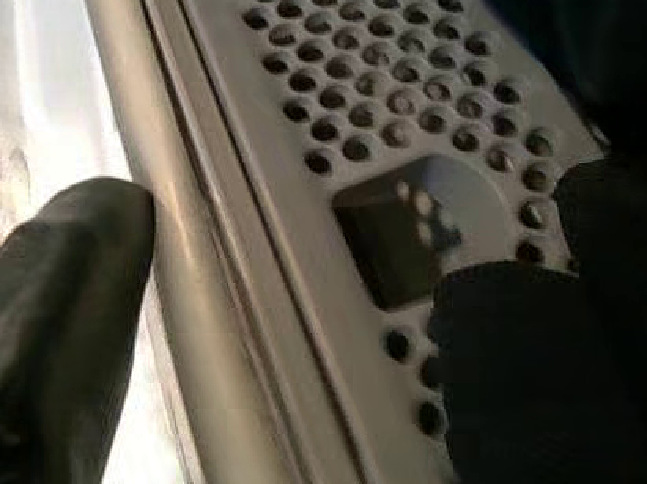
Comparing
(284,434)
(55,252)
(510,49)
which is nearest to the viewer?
(55,252)

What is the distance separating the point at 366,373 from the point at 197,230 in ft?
0.113

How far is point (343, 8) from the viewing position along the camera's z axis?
0.130m

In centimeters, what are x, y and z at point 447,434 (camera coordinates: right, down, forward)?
(1.7, 2.6, 8.8)

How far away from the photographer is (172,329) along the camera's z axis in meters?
0.095

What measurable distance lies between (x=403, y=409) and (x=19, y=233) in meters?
0.060

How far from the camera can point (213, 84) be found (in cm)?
12.0

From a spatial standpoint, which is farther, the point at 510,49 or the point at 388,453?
the point at 510,49

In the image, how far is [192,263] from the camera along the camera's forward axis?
0.319 feet

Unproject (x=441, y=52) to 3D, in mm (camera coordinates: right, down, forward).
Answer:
(24, -38, 125)

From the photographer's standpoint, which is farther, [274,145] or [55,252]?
[274,145]

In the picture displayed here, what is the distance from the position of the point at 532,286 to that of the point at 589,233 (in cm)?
1.3

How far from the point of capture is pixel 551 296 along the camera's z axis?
95mm

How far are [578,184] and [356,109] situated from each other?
45 millimetres

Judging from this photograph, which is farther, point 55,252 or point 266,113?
point 266,113

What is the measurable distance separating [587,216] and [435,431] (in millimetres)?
40

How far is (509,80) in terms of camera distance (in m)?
0.123

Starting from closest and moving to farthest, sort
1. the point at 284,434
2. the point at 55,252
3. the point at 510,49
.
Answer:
the point at 55,252 < the point at 284,434 < the point at 510,49

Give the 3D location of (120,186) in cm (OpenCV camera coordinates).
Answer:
(-2.9, -0.8, 8.8)

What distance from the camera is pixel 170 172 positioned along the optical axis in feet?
0.333

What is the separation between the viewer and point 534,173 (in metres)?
0.119

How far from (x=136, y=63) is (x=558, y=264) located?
0.082 metres

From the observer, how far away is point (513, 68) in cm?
12.4
